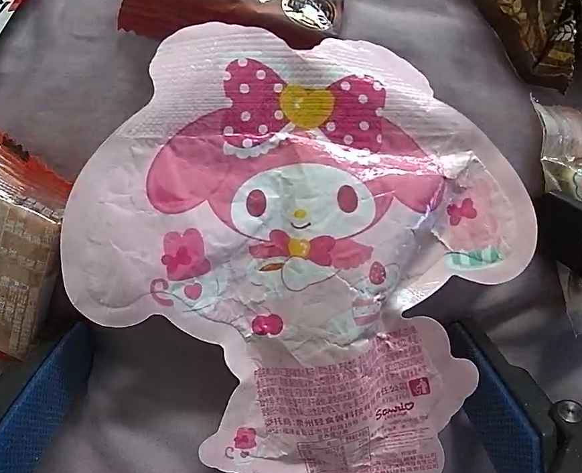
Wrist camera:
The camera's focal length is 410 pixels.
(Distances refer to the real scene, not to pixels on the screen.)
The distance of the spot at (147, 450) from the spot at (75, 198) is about 5.6 cm.
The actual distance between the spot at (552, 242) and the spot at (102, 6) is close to 13.8 cm.
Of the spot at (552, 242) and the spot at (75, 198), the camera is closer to the spot at (75, 198).
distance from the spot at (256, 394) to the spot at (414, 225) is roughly 4.7 cm
